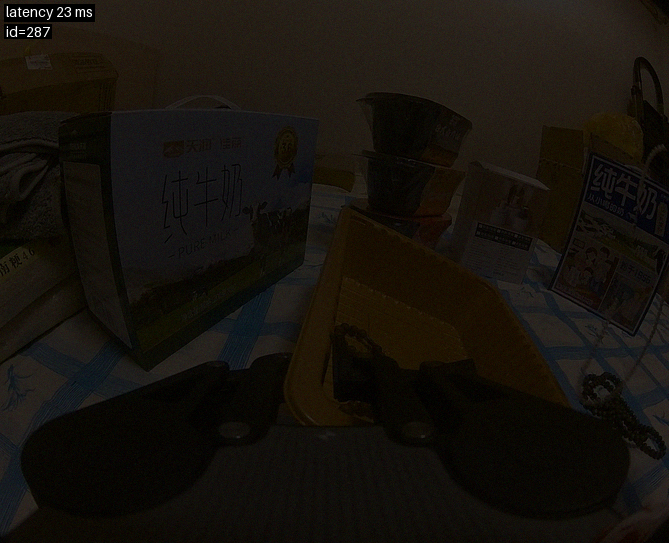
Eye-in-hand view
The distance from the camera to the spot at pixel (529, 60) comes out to 0.933 m.
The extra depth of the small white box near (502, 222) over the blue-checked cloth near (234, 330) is 0.168 m.
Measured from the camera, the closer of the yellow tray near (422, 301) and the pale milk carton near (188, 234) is the pale milk carton.
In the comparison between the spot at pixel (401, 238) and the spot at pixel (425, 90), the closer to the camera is the spot at pixel (401, 238).
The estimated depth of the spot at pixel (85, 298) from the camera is 0.250 m.
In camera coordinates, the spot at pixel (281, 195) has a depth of 0.336 m.
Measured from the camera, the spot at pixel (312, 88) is 1.098 m away.
